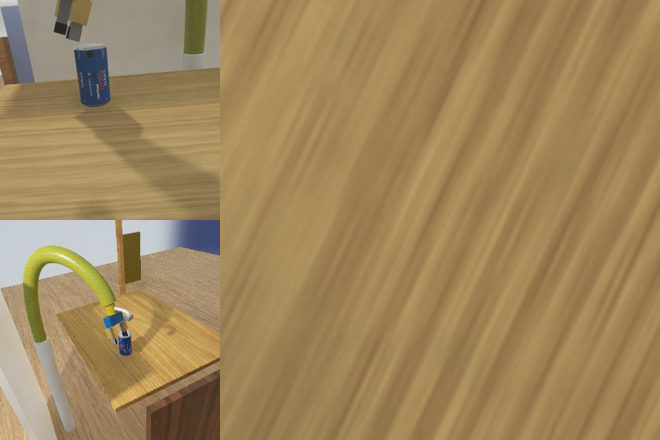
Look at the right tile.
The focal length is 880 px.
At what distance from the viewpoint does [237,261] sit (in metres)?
0.241

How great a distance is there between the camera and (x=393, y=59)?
254 millimetres

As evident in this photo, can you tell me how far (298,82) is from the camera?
0.247 m

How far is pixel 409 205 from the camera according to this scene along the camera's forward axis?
255 millimetres

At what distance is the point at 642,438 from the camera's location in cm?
27.3

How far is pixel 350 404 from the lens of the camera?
0.817 ft

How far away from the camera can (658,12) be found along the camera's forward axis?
27.6 cm
